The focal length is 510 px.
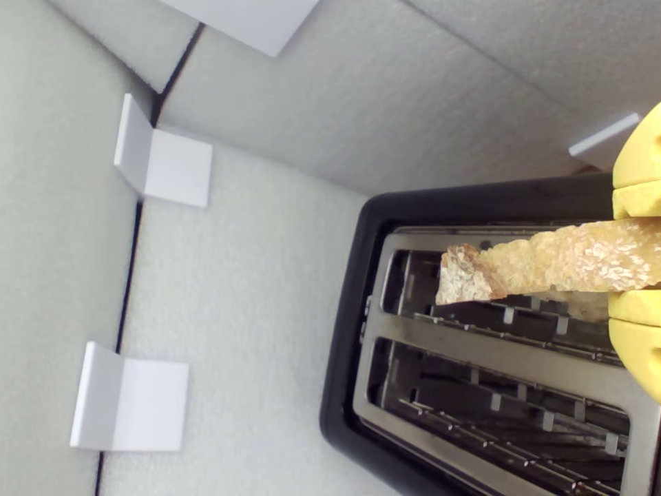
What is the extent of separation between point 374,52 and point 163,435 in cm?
36.9

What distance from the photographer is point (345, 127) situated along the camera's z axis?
0.53 meters

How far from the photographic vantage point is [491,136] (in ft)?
1.73

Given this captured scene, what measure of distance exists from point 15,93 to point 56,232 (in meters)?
0.10

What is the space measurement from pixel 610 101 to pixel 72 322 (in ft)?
1.59

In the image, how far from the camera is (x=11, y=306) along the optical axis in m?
0.34

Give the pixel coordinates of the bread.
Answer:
(598,262)

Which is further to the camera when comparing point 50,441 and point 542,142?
point 542,142

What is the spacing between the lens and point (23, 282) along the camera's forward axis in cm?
34.6

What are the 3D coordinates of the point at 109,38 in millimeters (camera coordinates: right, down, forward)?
(-183, -173, 436)

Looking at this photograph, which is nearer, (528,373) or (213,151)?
(528,373)

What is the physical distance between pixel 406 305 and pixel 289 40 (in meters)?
0.24

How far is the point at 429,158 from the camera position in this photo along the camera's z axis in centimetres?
57.1

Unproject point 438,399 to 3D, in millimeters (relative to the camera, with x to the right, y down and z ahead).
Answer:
(93, 130, 440)

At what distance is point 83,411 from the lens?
38.5 cm

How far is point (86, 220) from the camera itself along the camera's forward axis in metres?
0.41

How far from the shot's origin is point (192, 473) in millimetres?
444

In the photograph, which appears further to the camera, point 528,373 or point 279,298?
point 279,298
